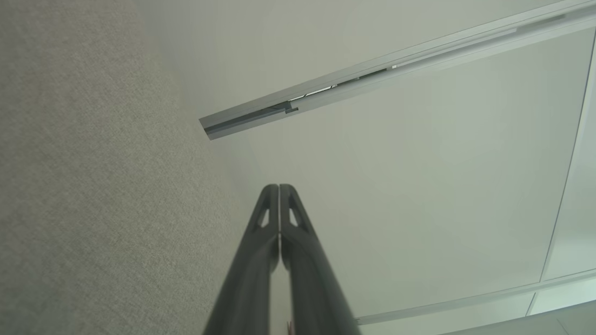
**Let me know the depth of the spot at pixel <57, 11>. Measure in millimetres.**
178

**Less than 2000 mm between the lens and the spot at pixel <544, 236>? Reply YES or NO.**
YES

**Measured from the camera, is the spot at pixel <383, 160> farther than the spot at pixel <161, 98>? Reply YES or NO.**
YES

**What's the depth of the spot at pixel <107, 156> in this frame? Measure in millimetres.**
185

